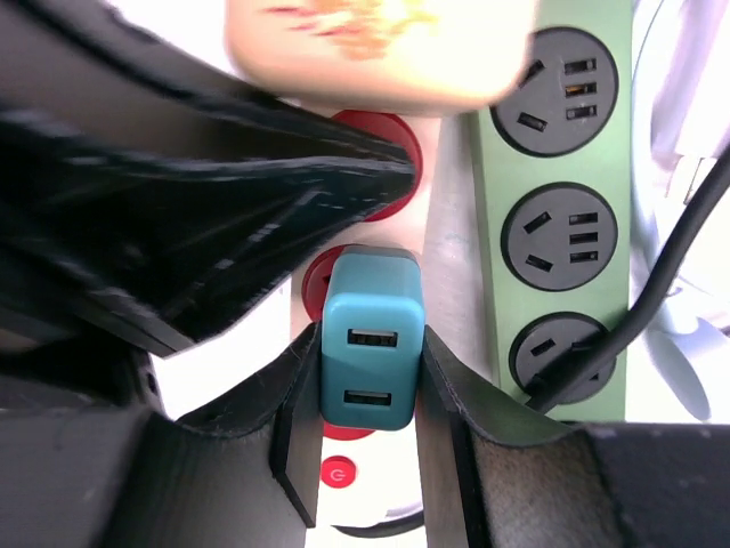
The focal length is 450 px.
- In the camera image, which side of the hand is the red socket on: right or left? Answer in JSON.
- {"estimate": "left"}
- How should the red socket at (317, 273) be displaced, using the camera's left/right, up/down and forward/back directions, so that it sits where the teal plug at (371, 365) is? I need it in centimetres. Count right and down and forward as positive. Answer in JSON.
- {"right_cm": 1.9, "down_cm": 2.6, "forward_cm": -3.6}
